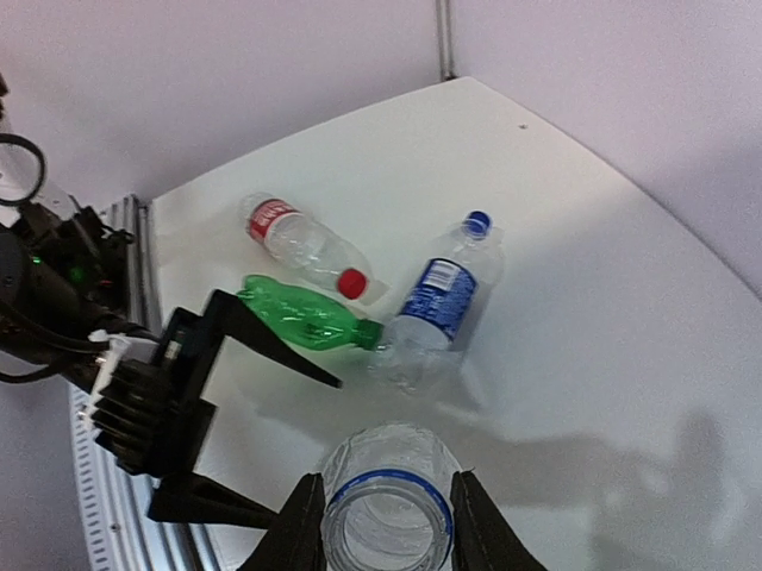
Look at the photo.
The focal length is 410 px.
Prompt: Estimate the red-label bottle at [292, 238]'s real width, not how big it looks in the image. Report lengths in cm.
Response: ~6.7 centimeters

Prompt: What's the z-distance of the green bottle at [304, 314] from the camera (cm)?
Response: ~40.8 centimeters

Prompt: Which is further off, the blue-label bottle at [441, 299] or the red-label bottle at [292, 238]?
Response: the red-label bottle

